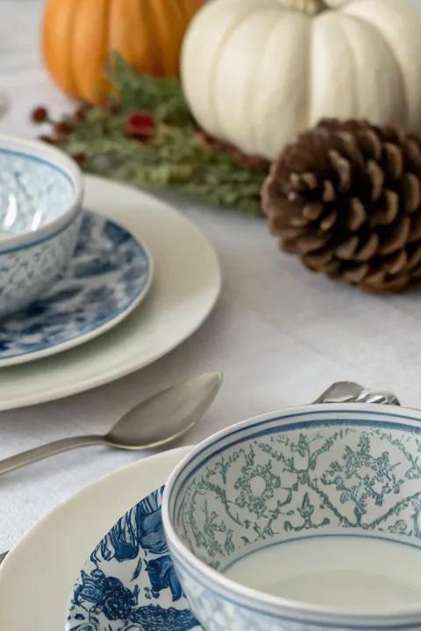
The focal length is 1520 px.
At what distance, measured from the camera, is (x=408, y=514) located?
1.68 ft

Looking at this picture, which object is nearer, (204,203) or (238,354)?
(238,354)

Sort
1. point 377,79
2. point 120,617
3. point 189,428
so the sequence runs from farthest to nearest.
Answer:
point 377,79
point 189,428
point 120,617

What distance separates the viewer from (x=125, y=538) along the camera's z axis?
497mm

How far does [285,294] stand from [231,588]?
0.36 m

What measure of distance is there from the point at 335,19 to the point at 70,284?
0.76 feet

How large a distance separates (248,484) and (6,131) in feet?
1.72

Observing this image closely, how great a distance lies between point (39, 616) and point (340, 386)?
0.21 m

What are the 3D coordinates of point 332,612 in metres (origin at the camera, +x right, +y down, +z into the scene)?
(0.03, 0.08, 0.40)

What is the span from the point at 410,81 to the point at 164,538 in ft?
1.36

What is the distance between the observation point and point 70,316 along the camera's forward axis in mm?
696

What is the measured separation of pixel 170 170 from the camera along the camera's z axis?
2.78 feet

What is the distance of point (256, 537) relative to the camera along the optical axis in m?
0.51

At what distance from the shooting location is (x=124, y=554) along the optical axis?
1.62 feet

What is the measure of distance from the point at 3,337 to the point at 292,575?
0.76 feet

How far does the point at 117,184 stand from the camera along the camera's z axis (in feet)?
2.73

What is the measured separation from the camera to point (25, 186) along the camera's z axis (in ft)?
2.50

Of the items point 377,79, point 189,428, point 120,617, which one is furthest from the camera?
point 377,79

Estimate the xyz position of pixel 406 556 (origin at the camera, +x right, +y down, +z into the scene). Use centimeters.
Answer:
(7, 8, 51)

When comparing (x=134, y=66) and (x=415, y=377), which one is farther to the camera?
(x=134, y=66)

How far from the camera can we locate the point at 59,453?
62cm

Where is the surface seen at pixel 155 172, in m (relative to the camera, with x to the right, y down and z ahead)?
(-0.03, -0.08, 0.85)

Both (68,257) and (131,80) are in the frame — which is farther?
(131,80)
